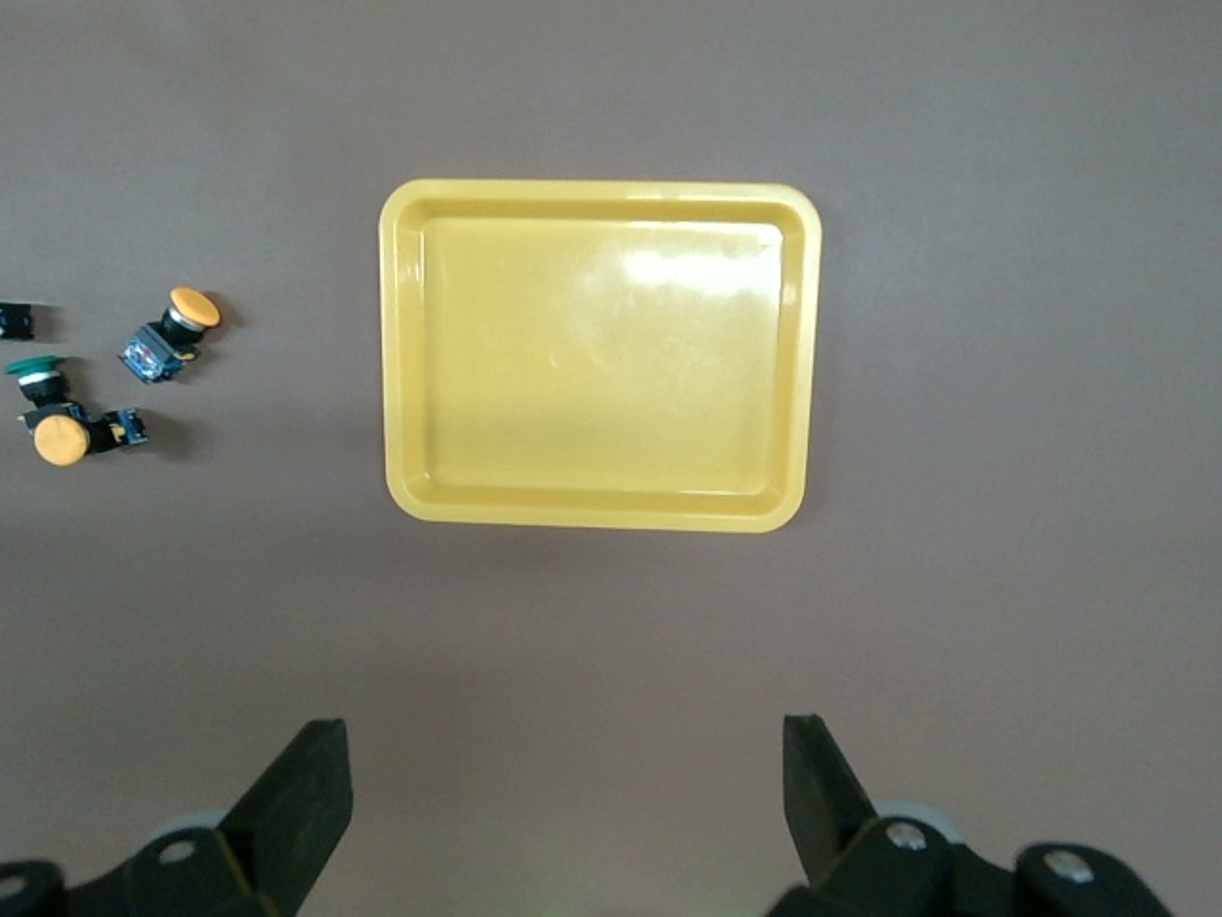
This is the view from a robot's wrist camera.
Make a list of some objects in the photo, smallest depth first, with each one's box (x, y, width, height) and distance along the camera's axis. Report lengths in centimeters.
- small toy figure: [6, 355, 141, 111], 55.5 cm
- small toy figure: [120, 287, 101, 97], 58.7 cm
- yellow plastic tray: [380, 180, 441, 351], 59.7 cm
- small toy figure: [0, 302, 34, 38], 60.0 cm

